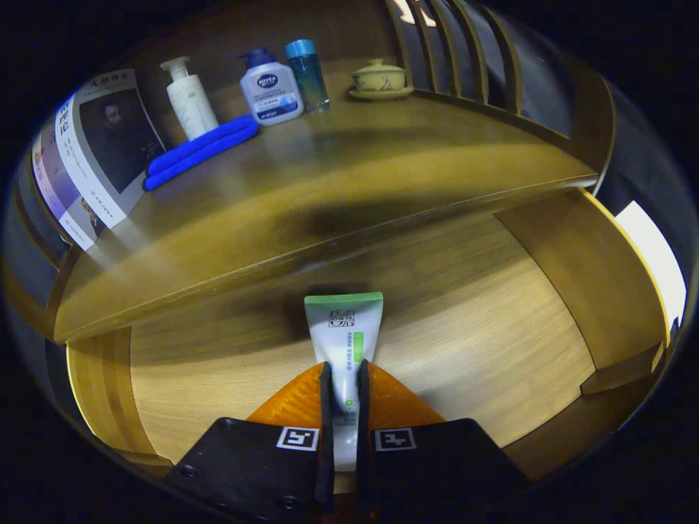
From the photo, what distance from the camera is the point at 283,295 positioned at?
7.85 inches

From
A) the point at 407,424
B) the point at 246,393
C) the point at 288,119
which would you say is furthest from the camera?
the point at 288,119

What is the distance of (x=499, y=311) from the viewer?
0.16 m

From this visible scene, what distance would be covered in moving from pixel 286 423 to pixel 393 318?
12.3 cm

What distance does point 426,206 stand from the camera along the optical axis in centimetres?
7.7

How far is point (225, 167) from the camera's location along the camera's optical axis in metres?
0.15

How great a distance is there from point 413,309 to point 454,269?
0.189 ft

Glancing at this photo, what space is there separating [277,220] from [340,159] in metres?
0.05

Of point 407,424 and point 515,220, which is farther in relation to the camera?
point 515,220

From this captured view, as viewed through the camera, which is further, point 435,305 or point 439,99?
point 439,99

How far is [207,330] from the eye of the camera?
0.610 feet

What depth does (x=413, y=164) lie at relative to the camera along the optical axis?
0.319 ft

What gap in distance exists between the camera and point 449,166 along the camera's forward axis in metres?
0.09

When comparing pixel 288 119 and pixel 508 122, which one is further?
pixel 288 119

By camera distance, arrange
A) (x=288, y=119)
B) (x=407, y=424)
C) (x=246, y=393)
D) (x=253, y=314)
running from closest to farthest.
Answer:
(x=407, y=424), (x=246, y=393), (x=253, y=314), (x=288, y=119)

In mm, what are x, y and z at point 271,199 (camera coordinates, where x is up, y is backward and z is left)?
(32, -96, 34)

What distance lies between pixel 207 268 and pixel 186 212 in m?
0.07

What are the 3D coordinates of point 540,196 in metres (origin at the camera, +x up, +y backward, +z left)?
(0.038, -0.082, -0.094)

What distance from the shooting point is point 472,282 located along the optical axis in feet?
0.59

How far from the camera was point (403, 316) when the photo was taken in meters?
0.17

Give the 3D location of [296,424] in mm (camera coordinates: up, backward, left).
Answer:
(-71, -66, 20)

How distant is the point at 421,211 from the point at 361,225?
0.02 m
